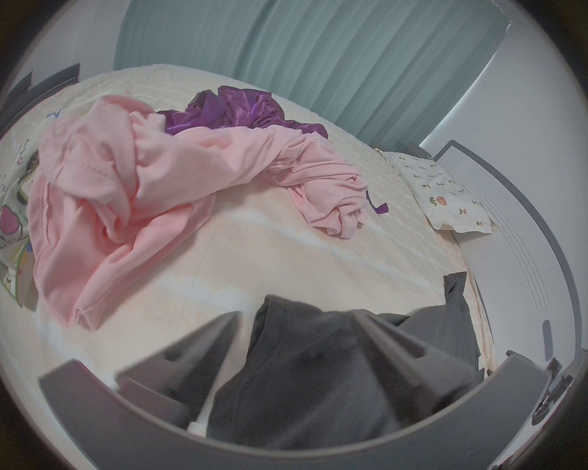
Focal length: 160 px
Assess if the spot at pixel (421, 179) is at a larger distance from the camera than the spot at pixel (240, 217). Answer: yes
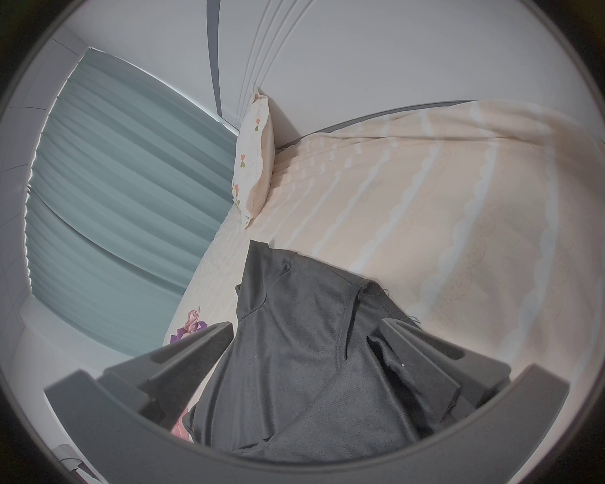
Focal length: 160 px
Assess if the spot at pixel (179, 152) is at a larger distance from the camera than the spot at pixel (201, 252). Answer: no
